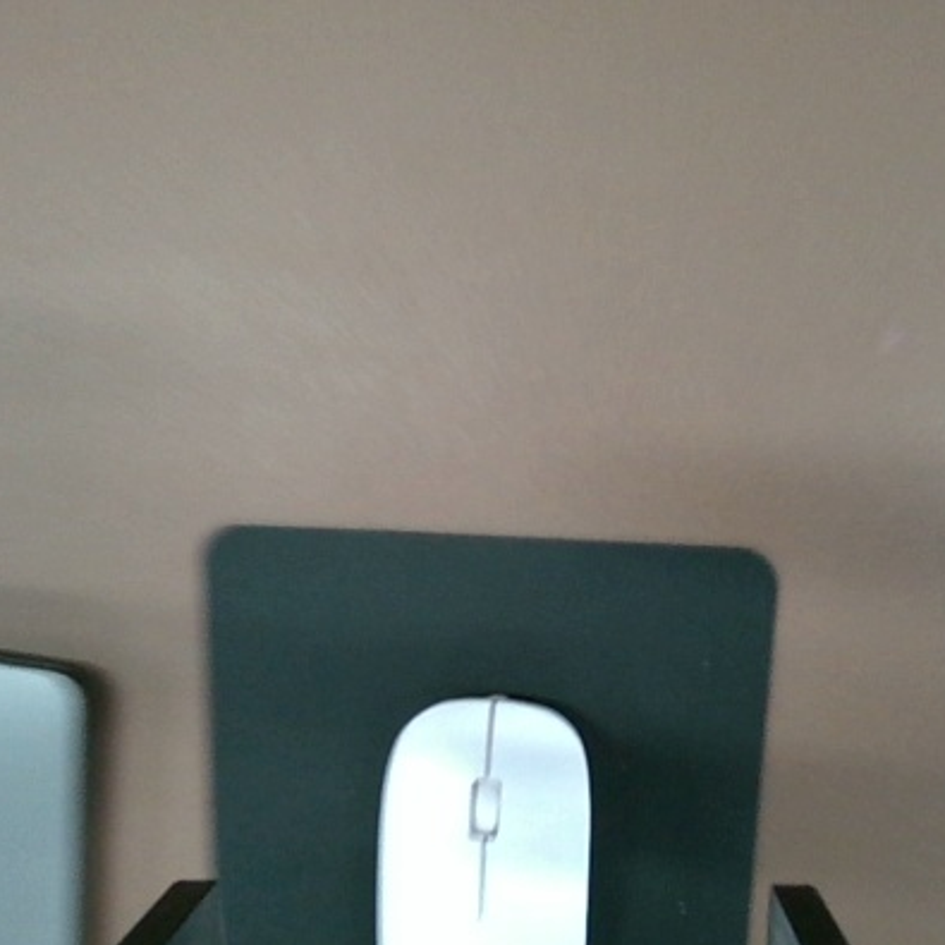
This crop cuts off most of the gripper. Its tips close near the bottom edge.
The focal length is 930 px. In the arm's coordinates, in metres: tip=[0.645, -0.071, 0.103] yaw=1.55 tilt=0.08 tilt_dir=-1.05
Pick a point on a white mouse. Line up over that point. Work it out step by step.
White mouse: pixel (484, 800)
Spot straight below the gripper: (537, 770)
Offset right in the picture ≈ -0.014 m
Offset up in the picture ≈ -0.008 m
Picture right, in the arm's axes = (cos(yaw), sin(yaw)) = (cos(1.55), sin(1.55)) = (0.021, 1.000)
Picture up, in the arm's axes = (-sin(yaw), cos(yaw)) = (-1.000, 0.021)
Move = offset right × picture right + offset up × picture up = -0.014 × (0.021, 1.000) + (-0.008) × (-1.000, 0.021) = (0.008, -0.014) m
Target = tip + move = (0.645, -0.071) + (0.008, -0.014) = (0.653, -0.085) m
Length of the move = √(0.008² + (-0.014)²) = 0.016 m
Lined up before moving (within 0.02 m)? 0.016 < 0.02, so yes
